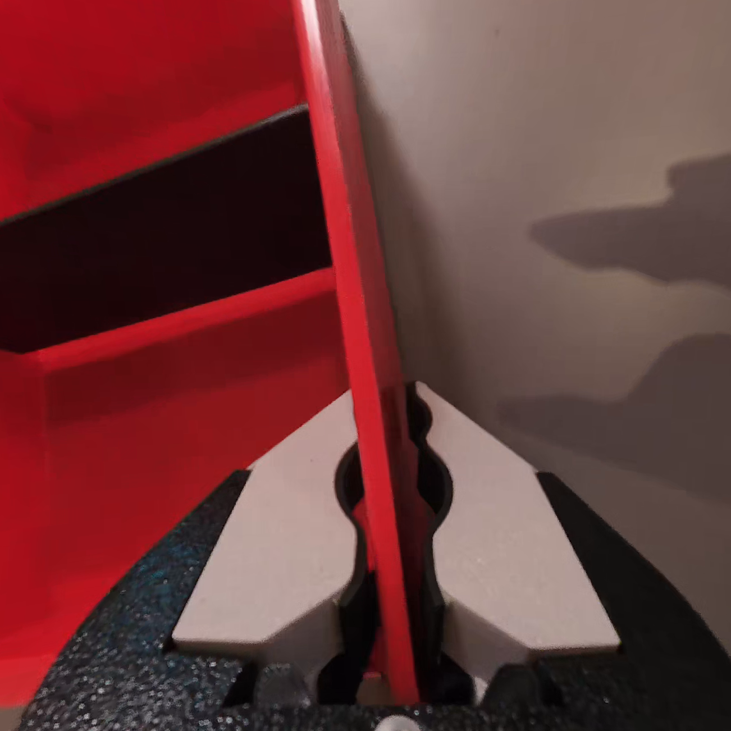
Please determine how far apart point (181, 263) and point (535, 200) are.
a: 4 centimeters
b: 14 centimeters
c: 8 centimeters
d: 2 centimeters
b
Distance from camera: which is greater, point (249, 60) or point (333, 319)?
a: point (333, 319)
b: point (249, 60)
b
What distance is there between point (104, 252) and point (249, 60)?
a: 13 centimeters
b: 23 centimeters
a
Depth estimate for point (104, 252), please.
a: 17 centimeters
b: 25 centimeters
a
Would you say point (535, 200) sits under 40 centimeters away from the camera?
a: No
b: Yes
b
